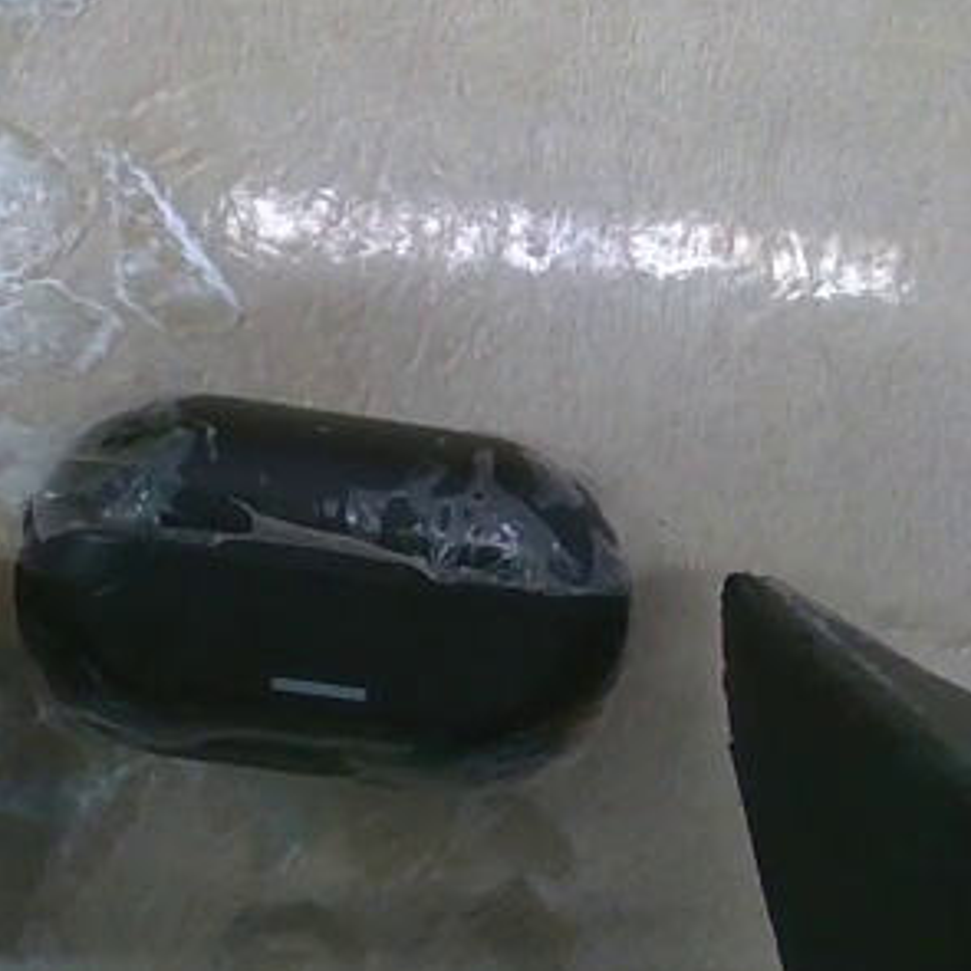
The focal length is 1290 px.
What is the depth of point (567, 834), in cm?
15.9
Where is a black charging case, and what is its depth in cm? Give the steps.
Location: (271, 584)
Edges: (22, 554), (623, 629)
Size in pixels = sqrt((623 - 22)^2 + (629 - 554)^2) = 606 px
Physical size: about 6.4 cm
Distance from the camera = focal length * physical size / size in pixels = 1290 * 6.4 / 606 = 13.6 cm
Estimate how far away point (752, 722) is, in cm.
13.3
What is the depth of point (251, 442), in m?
0.134
